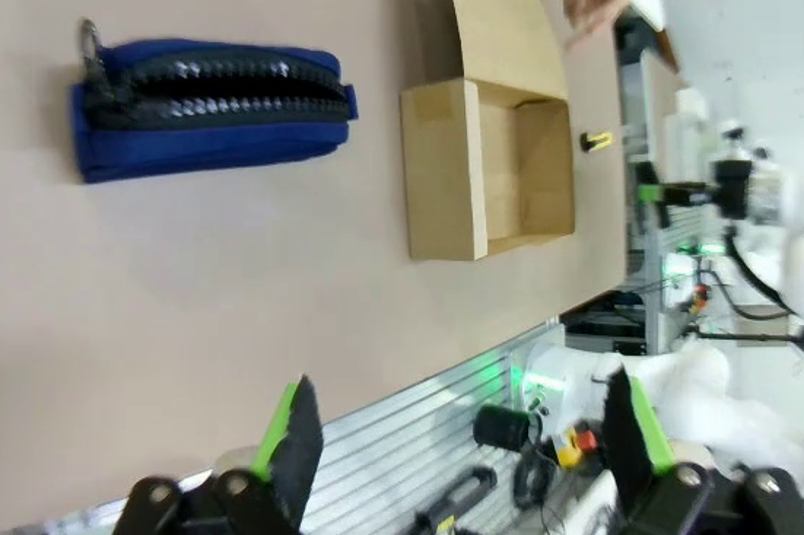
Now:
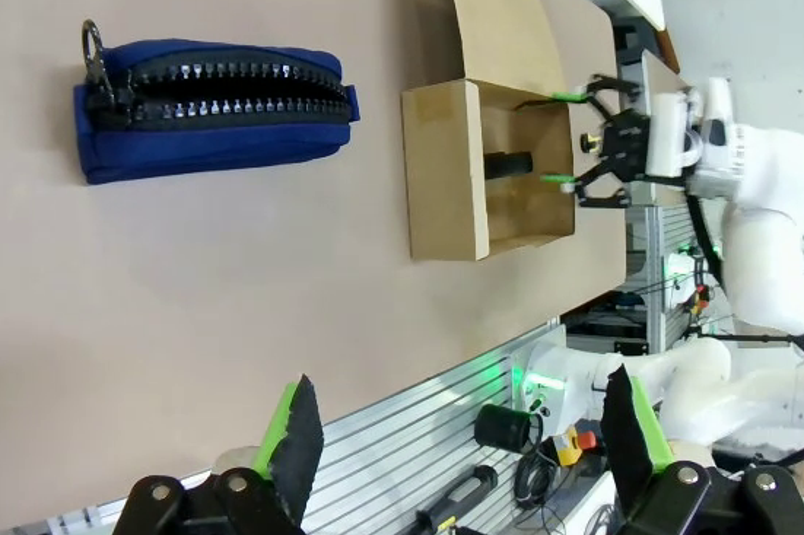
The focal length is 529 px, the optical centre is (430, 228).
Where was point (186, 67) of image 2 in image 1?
[184, 67]
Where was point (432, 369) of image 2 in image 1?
[431, 369]
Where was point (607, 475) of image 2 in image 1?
[606, 475]
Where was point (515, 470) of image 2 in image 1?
[514, 470]
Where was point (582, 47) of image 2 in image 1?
[582, 46]
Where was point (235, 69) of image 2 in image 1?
[234, 68]
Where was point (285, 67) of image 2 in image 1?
[283, 66]
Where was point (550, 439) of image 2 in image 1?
[549, 439]
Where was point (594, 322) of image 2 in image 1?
[593, 322]
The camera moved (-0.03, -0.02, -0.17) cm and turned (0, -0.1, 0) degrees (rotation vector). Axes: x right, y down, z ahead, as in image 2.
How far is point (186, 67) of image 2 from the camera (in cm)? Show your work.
In image 1: (184, 67)
Lens distortion: too large to triangulate
Estimated depth ≈ 27.4 cm
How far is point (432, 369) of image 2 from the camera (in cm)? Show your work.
In image 1: (431, 369)
Lens distortion: small
Corrected for the turn = (431, 369) rotated by (0, 0.1, 0) degrees = (432, 369)
Shift in x = 432 - 432 = 0 px, too small to triangulate
Estimated depth ≈ 59.7 cm
